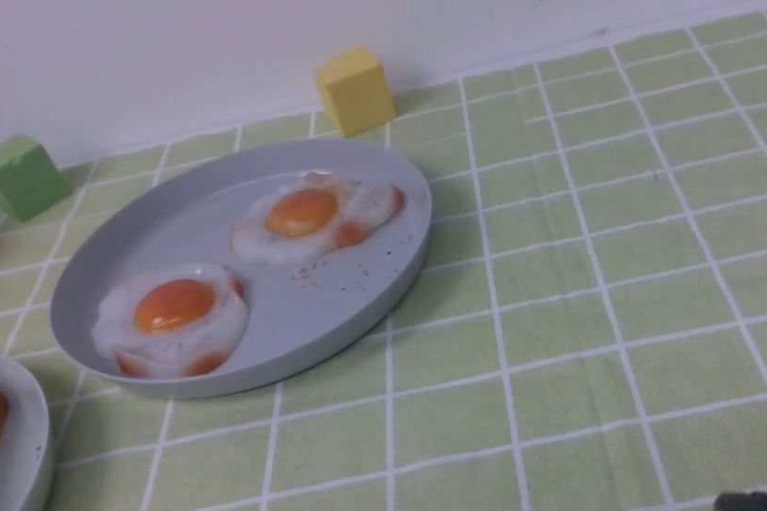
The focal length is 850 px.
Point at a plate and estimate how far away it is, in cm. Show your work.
Location: (313, 311)
Opposite edges: (63, 350), (430, 190)
Size in pixels = √((430 − 63)² + (350 − 190)²) = 400 px
Real size ≈ 18.3 cm
Depth = focal length × real size ÷ size in pixels = 850 × 18.3 ÷ 400 = 38.9 cm
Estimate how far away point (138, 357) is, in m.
0.377
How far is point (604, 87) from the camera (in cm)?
49.8
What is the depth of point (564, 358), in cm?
34.0
